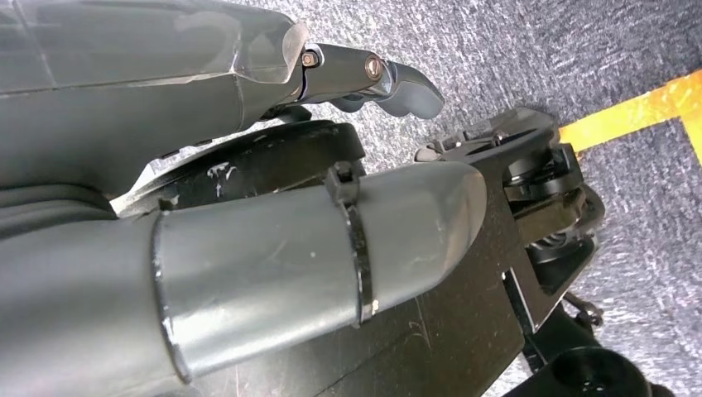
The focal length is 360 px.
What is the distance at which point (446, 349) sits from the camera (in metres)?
0.146

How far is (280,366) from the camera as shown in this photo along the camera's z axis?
0.384ft

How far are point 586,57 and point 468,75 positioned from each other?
0.180 m

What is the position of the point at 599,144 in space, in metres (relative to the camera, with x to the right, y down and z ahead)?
(0.401, -0.083, 0.572)

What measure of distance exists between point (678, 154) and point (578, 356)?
436 mm

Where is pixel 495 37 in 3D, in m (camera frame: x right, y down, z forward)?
(0.245, -0.269, 0.603)

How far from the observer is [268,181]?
0.123 meters

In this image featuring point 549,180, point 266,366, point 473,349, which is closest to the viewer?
point 266,366

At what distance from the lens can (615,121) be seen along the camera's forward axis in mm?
551

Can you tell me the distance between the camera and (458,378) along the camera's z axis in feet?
0.482

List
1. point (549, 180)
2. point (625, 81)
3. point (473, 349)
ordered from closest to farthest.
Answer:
1. point (473, 349)
2. point (549, 180)
3. point (625, 81)

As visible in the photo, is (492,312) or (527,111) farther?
(527,111)

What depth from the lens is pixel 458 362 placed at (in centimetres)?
14.8

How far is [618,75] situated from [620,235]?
0.261 m

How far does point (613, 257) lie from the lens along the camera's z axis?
0.612m

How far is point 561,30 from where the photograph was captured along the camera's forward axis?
55.4 centimetres

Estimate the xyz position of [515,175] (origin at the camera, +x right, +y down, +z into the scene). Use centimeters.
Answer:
(10.3, -1.3, 22.4)

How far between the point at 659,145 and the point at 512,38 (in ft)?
0.909

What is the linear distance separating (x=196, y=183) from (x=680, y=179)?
0.691m

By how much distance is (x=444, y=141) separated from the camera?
67.9 centimetres

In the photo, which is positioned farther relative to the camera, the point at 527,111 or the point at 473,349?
the point at 527,111

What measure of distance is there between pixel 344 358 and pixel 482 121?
60.6 cm

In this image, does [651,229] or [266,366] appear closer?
[266,366]
